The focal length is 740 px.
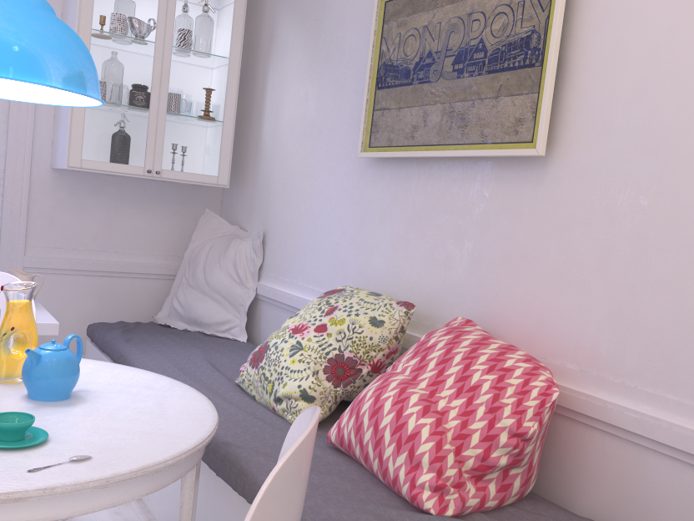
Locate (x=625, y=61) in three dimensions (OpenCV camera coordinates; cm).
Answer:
(72, -52, 195)

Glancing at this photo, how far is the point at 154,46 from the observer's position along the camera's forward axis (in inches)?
141

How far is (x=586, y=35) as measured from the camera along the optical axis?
2061 millimetres

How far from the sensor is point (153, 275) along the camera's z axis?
410 cm

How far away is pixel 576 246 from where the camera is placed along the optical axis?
6.69ft

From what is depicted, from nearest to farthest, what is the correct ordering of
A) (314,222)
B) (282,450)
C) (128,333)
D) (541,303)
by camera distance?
(282,450), (541,303), (314,222), (128,333)

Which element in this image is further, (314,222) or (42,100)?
(314,222)

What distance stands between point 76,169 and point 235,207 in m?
0.92

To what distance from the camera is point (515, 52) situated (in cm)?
220

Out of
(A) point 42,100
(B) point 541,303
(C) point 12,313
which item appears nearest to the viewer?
(C) point 12,313

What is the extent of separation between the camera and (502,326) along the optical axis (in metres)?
2.26

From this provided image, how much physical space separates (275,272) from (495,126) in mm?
1646

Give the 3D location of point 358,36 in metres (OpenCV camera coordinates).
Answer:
(0.05, -0.93, 3.09)

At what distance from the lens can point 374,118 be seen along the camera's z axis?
9.29ft

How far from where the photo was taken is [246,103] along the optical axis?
405 centimetres

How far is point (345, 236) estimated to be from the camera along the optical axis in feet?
10.1

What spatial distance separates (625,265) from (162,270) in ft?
9.23

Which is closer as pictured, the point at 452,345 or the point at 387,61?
the point at 452,345

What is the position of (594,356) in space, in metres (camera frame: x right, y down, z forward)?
(0.65, 0.25, 1.97)

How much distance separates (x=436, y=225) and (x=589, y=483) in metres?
1.00

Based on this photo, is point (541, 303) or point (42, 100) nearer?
point (541, 303)

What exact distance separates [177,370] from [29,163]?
5.03 feet

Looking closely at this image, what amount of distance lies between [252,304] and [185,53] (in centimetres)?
130
